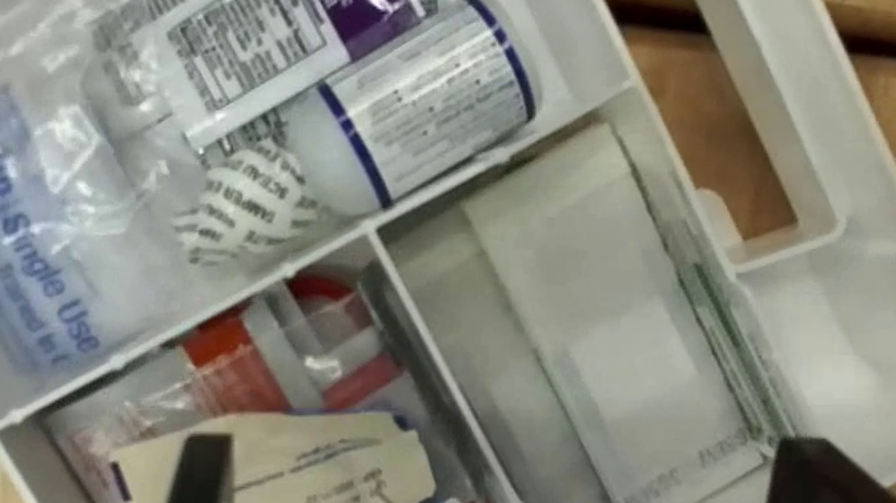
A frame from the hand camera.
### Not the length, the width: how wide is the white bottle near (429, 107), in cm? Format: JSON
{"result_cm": 3.1}

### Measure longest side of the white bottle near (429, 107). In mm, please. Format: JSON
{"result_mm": 53}

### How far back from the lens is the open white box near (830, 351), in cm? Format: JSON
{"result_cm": 24.6}

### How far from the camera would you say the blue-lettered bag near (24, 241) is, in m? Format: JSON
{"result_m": 0.233}

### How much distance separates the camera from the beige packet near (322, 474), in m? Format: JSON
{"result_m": 0.224}

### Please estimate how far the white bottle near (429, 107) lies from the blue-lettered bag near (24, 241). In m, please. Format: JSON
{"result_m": 0.100}

